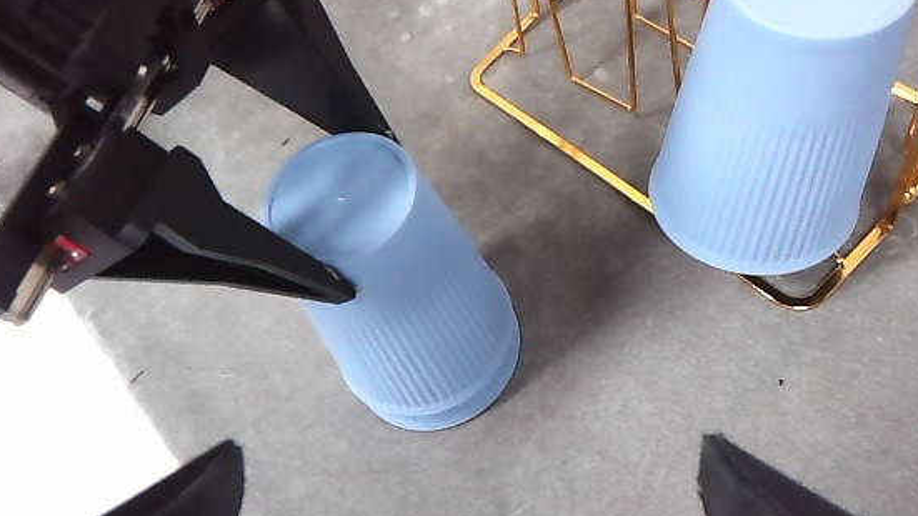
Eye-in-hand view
Are my finger tips less than 9 cm off from the blue ribbed cup located at (427, 342)? Answer yes or no. No.
